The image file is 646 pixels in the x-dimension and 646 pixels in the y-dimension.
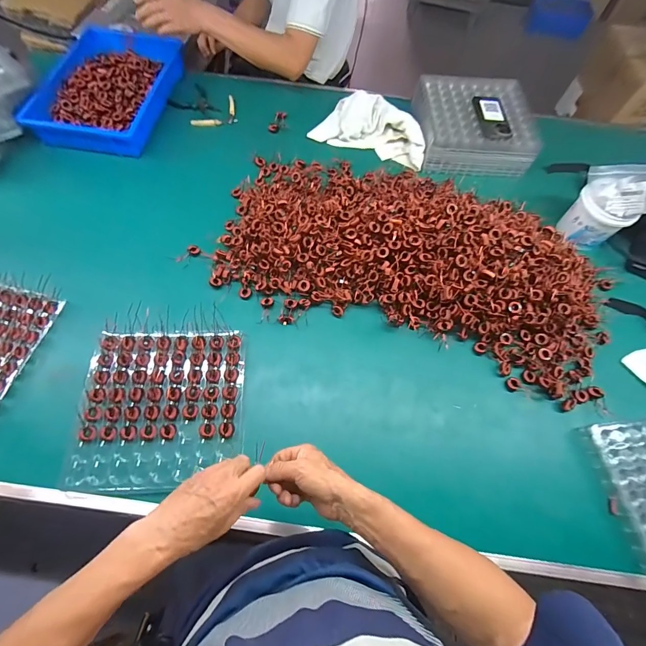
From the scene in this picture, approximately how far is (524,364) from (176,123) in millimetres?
1076

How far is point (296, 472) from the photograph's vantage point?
0.417 meters

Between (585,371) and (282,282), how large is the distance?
2.093ft

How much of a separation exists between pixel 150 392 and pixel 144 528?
0.322 m

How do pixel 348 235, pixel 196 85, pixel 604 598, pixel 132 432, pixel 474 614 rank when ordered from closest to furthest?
pixel 474 614 → pixel 132 432 → pixel 348 235 → pixel 196 85 → pixel 604 598

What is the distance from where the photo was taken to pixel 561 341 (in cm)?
70.5

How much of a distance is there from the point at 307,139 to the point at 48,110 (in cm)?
68.7

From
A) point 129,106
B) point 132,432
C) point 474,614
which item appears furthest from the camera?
point 129,106

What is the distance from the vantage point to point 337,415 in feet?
2.121

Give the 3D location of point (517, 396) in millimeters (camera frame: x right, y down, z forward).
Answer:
(379, 144, 675)

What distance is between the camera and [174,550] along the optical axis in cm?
34.0

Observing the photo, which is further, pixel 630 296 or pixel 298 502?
pixel 630 296

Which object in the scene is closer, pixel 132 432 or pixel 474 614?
pixel 474 614

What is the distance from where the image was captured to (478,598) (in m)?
0.348

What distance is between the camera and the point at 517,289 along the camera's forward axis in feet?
2.263

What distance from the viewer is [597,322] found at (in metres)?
0.732

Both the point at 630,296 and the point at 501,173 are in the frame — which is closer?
the point at 630,296

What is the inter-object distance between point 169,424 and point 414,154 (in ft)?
2.879

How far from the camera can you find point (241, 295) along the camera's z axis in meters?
0.738

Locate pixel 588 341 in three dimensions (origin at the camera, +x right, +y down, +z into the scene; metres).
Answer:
(0.556, 0.038, 0.726)

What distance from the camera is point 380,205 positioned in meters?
0.784

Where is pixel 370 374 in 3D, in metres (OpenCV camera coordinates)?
(0.094, 0.102, 0.683)

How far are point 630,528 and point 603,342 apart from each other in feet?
1.135
